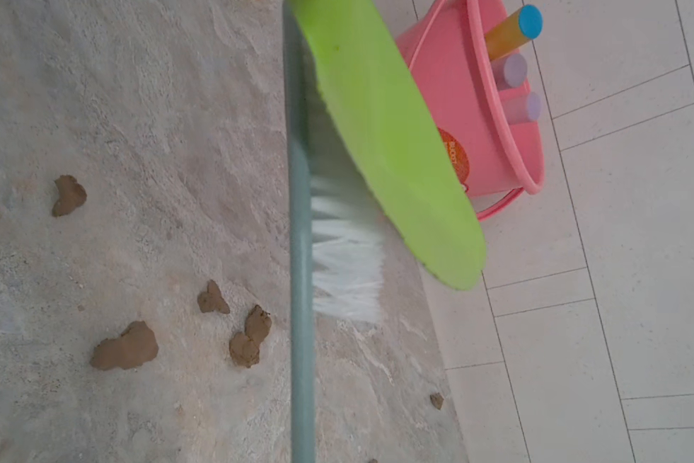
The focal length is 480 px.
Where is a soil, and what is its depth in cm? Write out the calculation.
Position in the image: (124, 346)
Opposite edges: (92, 366), (154, 334)
Apparent size = sqrt((154 - 92)^2 + (366 - 334)^2) = 70 px
Physical size ≈ 4.0 cm
Distance = focal length * physical size / apparent size = 480 * 4.0 / 70 = 27.4 cm
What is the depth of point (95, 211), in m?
0.289
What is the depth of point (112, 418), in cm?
27.1
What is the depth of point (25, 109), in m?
0.269
